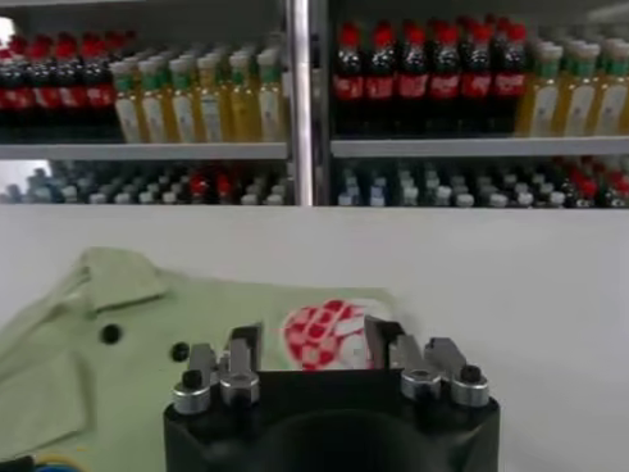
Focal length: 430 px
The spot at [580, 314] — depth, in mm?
About 343 mm
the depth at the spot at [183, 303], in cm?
About 33.7 cm
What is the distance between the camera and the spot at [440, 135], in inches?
About 40.3 in
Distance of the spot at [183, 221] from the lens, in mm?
About 511 mm
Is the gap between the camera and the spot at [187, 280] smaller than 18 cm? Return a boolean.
False
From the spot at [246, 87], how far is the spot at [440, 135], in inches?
About 18.8 in
